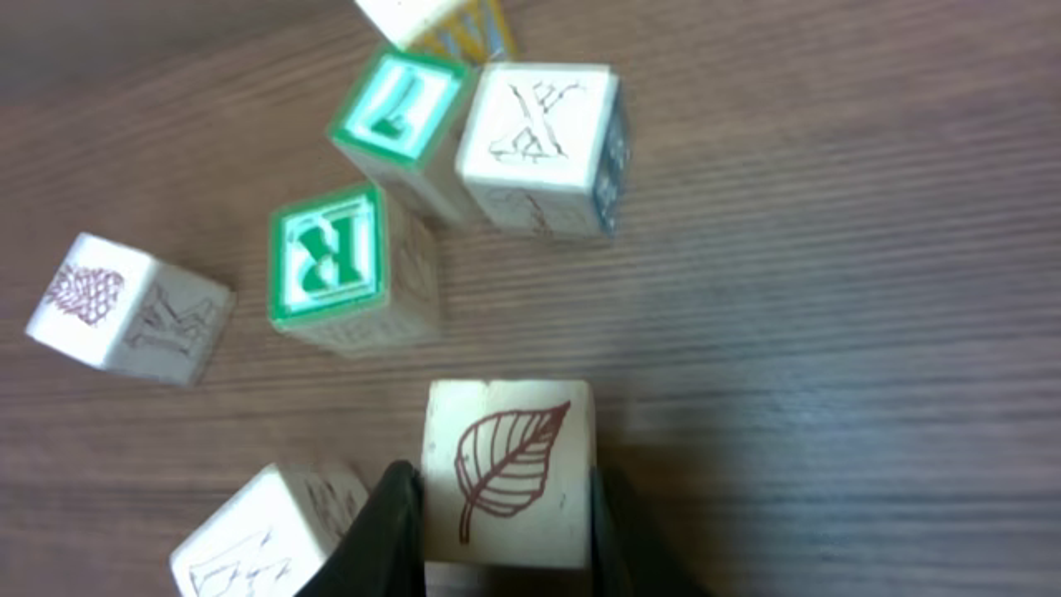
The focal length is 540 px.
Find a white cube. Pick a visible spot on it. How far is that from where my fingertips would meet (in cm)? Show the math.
Where the fingertips would meet: at (524, 493), depth: about 9.5 cm
White cube: at (130, 315), depth: about 13.4 cm
Forward = object depth - fingertip depth = 13.4 - 9.5 = 3.9 cm
Right of the fingertips: about -10.0 cm
Down from the fingertips: about -3.0 cm
Straight-line distance = sqrt(forward^2 + right^2 + down^2) = sqrt(3.9^2 + (-10.0)^2 + (-3.0)^2) = 11.1 cm
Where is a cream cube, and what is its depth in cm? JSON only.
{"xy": [542, 156], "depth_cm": 10.9}
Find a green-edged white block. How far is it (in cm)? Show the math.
Location: (355, 271)
Edges: (271, 268), (435, 268)
Apparent size = 435 - 271 = 164 px
True size: about 3.8 cm
Depth = focal length * true size / apparent size = 540 * 3.8 / 164 = 12.5 cm
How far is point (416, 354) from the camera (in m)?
0.14
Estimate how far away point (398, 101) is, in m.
0.12
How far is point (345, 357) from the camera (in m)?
0.14
